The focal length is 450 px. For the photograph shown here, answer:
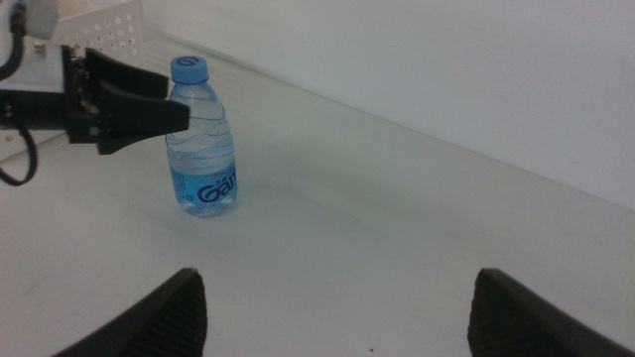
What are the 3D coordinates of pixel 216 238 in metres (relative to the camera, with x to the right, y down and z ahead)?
(-0.107, 0.064, 0.477)

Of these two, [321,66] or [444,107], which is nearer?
[444,107]

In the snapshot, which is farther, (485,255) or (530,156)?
(530,156)

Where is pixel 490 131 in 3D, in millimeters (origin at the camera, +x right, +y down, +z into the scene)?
(230, -63, 598)

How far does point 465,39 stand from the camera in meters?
0.555

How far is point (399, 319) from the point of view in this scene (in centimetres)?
41.1

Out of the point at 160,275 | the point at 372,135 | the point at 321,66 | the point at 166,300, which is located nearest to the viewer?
the point at 166,300

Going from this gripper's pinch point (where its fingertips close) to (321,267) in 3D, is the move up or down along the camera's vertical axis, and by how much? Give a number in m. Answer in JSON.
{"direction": "down", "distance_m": 0.058}

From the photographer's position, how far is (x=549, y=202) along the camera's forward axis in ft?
1.809

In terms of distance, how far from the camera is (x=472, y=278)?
454mm

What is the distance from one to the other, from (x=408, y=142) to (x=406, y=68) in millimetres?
102

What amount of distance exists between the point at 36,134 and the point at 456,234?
518mm

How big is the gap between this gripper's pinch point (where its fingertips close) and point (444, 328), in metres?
0.323

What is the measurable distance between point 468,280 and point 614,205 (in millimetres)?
247

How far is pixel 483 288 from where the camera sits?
0.359 feet

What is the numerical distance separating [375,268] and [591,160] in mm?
308

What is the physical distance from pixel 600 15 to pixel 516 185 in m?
0.213

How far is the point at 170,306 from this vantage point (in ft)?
0.310

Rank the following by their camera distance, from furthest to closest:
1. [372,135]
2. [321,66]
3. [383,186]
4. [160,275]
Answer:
[321,66]
[372,135]
[383,186]
[160,275]

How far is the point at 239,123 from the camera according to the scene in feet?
2.145

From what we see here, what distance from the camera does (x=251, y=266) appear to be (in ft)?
1.477

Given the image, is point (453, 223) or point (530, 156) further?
point (530, 156)

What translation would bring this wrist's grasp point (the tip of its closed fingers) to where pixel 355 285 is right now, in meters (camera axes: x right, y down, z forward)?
(0.031, 0.072, 0.320)

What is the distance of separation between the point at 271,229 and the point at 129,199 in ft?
0.553

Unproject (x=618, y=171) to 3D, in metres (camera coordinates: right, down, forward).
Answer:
(0.358, -0.009, 0.535)

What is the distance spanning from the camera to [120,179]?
0.541 metres

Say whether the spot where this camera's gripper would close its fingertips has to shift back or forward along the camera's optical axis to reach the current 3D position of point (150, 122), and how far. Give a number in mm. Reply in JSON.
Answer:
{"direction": "forward", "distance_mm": 239}
